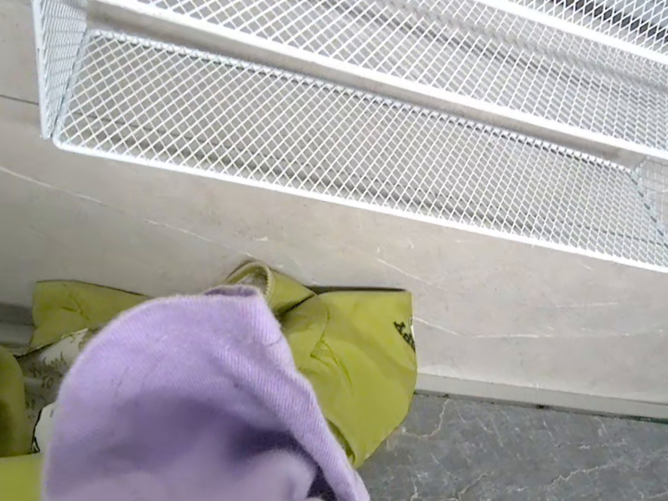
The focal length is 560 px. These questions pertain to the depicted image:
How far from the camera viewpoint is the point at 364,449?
0.460 metres

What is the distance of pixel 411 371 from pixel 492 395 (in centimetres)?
19.8

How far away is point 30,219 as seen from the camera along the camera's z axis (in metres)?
0.463

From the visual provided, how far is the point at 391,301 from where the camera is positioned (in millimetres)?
541

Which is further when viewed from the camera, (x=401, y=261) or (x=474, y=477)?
(x=474, y=477)

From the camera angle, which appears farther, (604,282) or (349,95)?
(604,282)

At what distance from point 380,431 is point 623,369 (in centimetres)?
39.3

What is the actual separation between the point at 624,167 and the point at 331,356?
28.1 centimetres

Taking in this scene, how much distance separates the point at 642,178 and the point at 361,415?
28.9 cm

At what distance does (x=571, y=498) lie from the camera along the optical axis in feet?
1.990

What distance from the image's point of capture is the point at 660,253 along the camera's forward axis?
414mm

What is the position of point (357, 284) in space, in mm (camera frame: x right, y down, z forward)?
(22, 32, 557)

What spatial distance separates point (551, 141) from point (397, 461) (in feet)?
1.040

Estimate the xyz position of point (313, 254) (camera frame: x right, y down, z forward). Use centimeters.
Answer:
(-2.0, 0.4, 52.3)

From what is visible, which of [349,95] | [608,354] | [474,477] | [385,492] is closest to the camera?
[349,95]

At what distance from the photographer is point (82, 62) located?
335 millimetres

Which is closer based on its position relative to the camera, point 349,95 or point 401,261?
point 349,95

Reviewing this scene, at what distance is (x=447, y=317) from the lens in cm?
60.7

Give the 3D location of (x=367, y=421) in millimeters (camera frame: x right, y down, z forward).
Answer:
(27, 134, 463)

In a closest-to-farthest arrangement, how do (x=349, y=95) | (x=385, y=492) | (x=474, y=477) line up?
(x=349, y=95) < (x=385, y=492) < (x=474, y=477)

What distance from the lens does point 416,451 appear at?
0.579 m

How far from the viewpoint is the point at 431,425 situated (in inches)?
23.91

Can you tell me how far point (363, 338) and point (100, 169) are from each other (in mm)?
256
